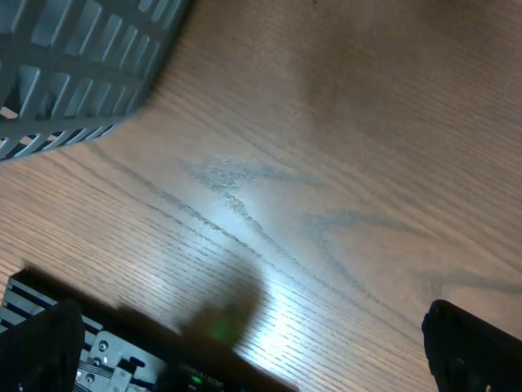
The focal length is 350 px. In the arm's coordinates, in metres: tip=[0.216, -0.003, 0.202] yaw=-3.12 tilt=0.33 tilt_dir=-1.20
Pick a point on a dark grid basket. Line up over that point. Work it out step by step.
Dark grid basket: at (27, 72)
Spot straight below the gripper: (276, 198)
Error right in the picture ≈ -0.105 m
Error up in the picture ≈ 0.077 m
Picture right, in the arm's axes = (cos(yaw), sin(yaw)) = (cos(-3.12), sin(-3.12)) = (-1.000, -0.022)
Picture up, in the arm's axes = (-sin(yaw), cos(yaw)) = (0.022, -1.000)
Move = error right * picture right + error up * picture up = -0.105 * (-1.000, -0.022) + 0.077 * (0.022, -1.000) = (0.107, -0.075) m
Goal = tip + move = (0.216, -0.003) + (0.107, -0.075) = (0.323, -0.078) m
Length of the move = sqrt(0.107^2 + (-0.075)^2) = 0.131 m
Lined up before moving (within 0.02 m)? 0.131 >= 0.02, so no
